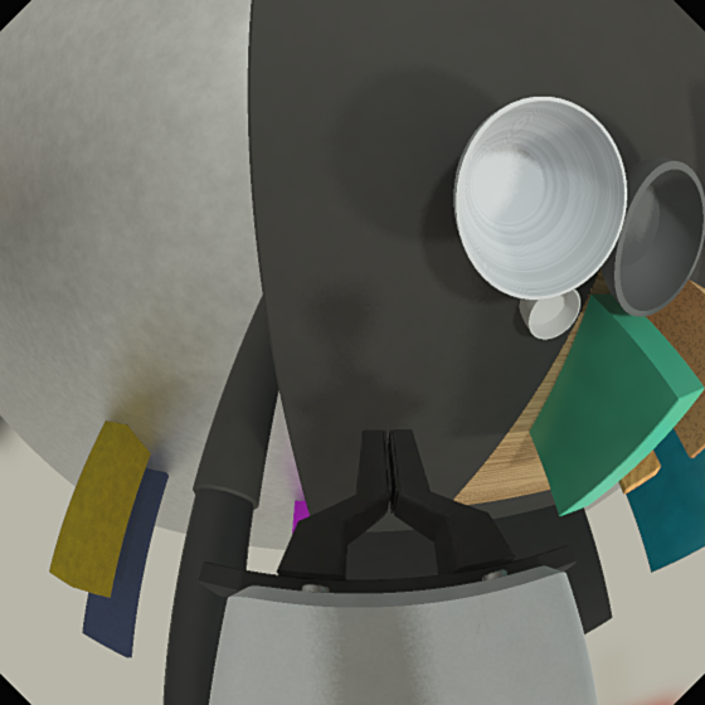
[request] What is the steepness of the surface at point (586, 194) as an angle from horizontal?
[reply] 61°
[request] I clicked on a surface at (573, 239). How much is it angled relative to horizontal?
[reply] 62°
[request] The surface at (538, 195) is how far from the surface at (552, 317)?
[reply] 8.4 cm
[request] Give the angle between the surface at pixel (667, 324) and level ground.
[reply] 90°
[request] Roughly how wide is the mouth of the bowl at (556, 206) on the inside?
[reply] 8.1 cm
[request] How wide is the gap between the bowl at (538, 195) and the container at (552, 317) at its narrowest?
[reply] 2.6 cm
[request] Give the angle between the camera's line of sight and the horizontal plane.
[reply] 49°
